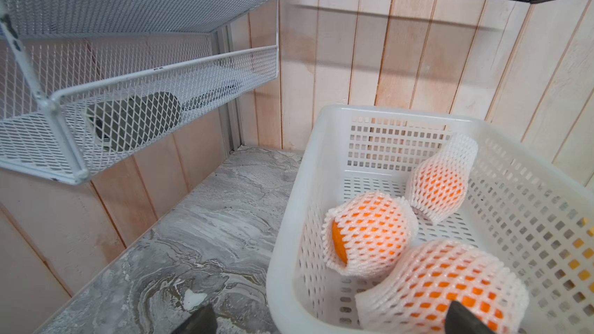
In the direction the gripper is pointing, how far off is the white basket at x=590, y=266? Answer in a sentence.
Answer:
The approach-axis offset between the TCP and the white basket at x=590, y=266 is 0.064 m.
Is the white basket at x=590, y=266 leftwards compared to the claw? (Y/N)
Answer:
N
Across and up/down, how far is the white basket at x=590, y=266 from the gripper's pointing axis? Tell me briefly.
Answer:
Shift 0.191 m right and 0.042 m down.
